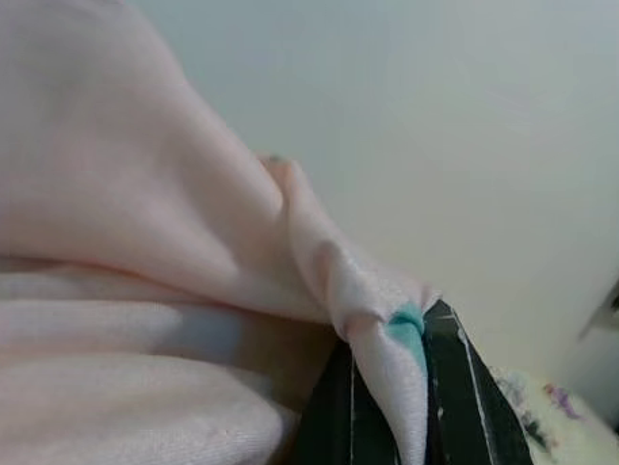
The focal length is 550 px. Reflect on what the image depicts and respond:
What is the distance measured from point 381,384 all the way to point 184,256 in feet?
0.147

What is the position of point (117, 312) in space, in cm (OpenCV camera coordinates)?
(-3.3, 1.4, 9.7)

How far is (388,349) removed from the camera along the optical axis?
7.3 cm

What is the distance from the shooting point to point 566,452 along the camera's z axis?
3.387ft

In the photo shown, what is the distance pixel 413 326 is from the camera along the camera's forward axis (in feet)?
0.254

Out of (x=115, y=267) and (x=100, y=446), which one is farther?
(x=115, y=267)

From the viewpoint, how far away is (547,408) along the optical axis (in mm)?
1167

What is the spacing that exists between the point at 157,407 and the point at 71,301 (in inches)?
1.26

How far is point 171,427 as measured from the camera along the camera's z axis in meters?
0.072

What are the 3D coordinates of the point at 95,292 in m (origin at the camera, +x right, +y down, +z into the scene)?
(-0.038, 0.011, 0.102)

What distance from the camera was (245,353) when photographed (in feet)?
0.314

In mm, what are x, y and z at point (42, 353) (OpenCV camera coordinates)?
(-41, 18, 87)

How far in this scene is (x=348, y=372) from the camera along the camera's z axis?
0.248ft

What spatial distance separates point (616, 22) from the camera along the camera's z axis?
31.49 inches

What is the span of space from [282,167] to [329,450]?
0.055m

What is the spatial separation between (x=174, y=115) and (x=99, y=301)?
3.7 centimetres

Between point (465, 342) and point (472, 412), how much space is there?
1.2cm

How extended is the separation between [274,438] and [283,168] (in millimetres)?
49

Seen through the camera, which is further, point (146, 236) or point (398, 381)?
point (146, 236)

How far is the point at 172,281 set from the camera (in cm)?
10.0

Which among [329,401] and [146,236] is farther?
[146,236]
